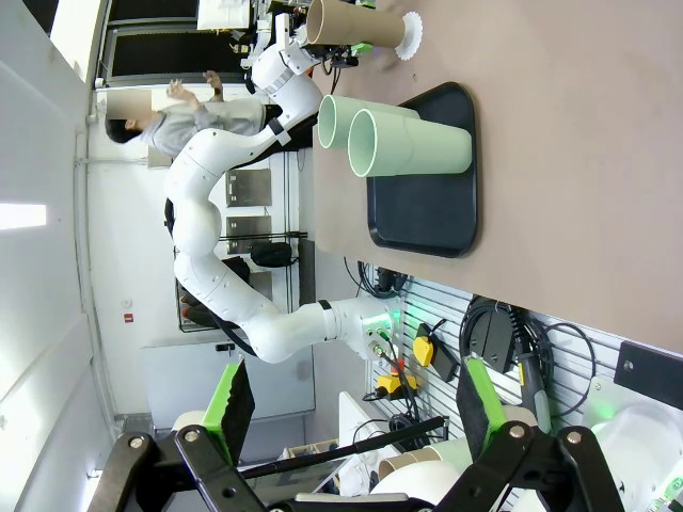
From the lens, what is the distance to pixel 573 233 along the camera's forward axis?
0.366 metres

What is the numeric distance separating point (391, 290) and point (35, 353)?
310.7 centimetres

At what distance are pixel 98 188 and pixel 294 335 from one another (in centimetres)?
393.0

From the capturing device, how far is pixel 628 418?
377 millimetres

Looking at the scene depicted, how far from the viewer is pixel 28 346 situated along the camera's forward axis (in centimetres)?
233.4

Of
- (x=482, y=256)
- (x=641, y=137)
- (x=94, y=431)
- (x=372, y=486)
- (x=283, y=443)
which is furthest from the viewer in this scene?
(x=283, y=443)

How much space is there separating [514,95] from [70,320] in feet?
13.850

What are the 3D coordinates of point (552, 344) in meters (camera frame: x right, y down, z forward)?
(0.343, 0.126, 0.565)

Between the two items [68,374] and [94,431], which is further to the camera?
[94,431]

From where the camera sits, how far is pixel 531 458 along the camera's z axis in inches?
3.59

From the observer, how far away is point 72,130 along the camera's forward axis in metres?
3.168

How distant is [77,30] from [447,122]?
472.0 cm

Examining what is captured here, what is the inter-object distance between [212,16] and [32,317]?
112.40 inches

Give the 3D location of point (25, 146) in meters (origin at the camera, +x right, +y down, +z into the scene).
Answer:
(-2.536, -0.962, 2.239)

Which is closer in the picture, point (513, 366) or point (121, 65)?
point (513, 366)

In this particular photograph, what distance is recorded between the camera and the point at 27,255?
2.415m

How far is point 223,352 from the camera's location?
396.9 centimetres

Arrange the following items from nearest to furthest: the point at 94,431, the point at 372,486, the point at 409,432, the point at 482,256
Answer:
1. the point at 482,256
2. the point at 409,432
3. the point at 372,486
4. the point at 94,431

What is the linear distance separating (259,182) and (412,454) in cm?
398.5

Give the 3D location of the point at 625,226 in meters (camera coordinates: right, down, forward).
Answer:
(0.273, -0.039, 0.303)

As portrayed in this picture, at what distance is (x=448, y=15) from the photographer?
0.504 m

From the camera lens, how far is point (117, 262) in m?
3.883

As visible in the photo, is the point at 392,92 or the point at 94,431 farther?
the point at 94,431
